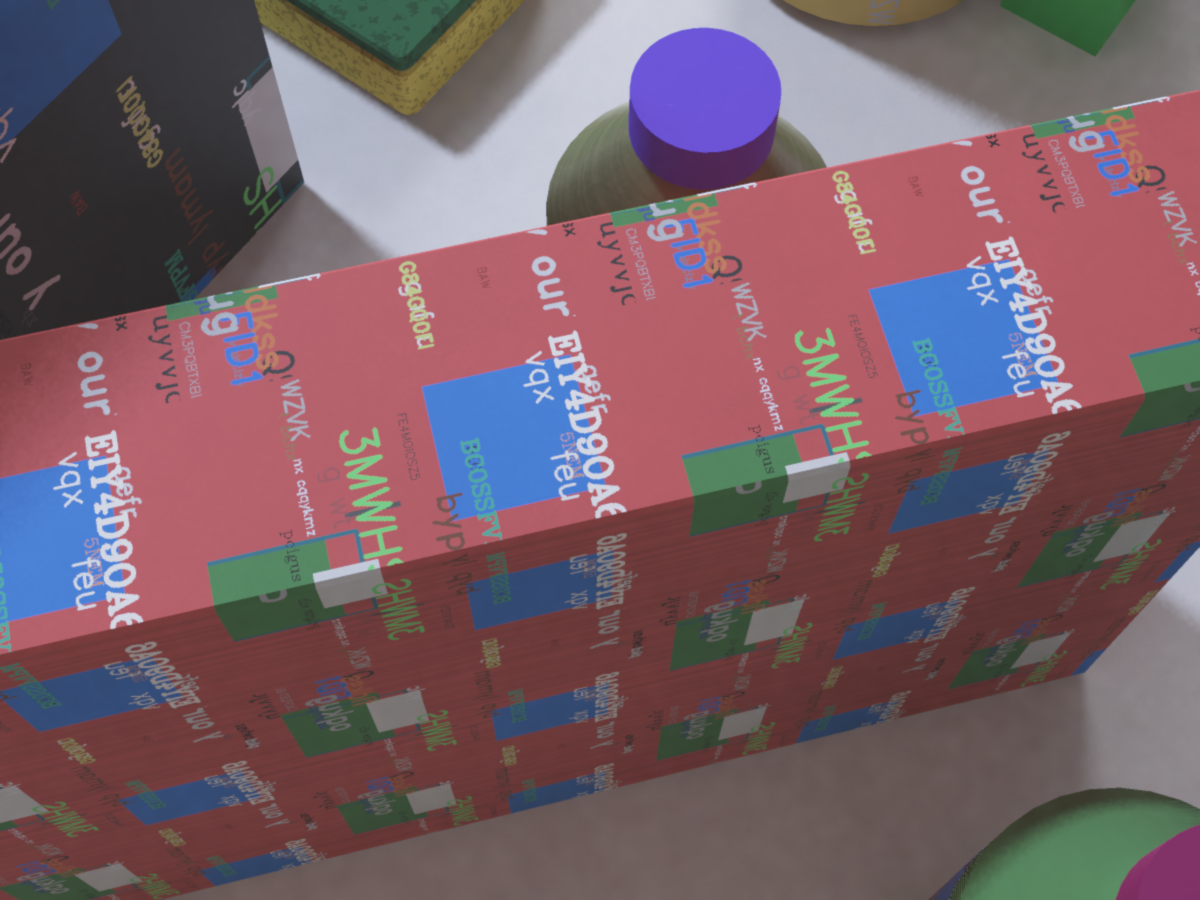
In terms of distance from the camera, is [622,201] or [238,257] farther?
[238,257]

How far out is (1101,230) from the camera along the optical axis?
0.278 m

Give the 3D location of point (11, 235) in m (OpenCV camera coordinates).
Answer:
(-0.136, -0.050, 0.390)

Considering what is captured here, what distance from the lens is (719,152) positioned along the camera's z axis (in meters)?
0.327

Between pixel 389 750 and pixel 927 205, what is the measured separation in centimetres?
15.3

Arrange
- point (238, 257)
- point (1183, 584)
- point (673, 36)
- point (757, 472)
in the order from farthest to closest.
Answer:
1. point (238, 257)
2. point (1183, 584)
3. point (673, 36)
4. point (757, 472)

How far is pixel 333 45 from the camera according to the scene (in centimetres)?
49.7

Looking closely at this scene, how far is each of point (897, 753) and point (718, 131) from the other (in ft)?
0.583

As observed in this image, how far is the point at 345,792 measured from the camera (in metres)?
0.361

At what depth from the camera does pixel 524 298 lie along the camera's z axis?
27.2 centimetres

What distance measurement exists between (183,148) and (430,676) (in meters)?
0.189

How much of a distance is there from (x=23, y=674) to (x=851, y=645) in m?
0.173

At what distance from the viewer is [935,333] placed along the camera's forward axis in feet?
0.885

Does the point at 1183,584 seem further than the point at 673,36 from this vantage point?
Yes

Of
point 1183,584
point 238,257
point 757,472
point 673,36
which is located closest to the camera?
point 757,472

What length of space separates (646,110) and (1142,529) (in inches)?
5.01

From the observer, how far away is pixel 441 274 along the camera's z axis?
27.4cm

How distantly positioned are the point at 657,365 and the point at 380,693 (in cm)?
8.5

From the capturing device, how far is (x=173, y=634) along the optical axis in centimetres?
25.4

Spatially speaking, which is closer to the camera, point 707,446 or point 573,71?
point 707,446

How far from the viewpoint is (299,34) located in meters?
0.506

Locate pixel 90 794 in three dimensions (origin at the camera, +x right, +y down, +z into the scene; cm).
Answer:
(-9.6, 6.5, 31.7)

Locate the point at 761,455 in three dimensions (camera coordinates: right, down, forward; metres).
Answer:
(0.025, 0.001, 0.261)
